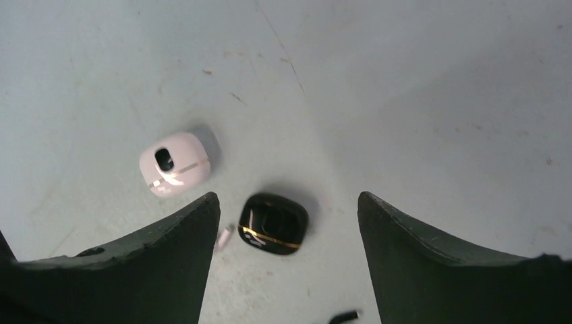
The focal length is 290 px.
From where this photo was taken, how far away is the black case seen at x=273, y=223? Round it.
The camera is 22 centimetres from the black case seen at x=273, y=223.
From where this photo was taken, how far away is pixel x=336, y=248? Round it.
The camera is 24 centimetres from pixel x=336, y=248.
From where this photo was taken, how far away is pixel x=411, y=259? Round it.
The camera is 8 centimetres from pixel x=411, y=259.
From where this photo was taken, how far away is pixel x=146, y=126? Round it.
The camera is 24 centimetres from pixel x=146, y=126.
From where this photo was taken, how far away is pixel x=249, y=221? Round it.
The camera is 22 centimetres from pixel x=249, y=221.
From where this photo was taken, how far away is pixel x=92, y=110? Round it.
The camera is 25 centimetres from pixel x=92, y=110.
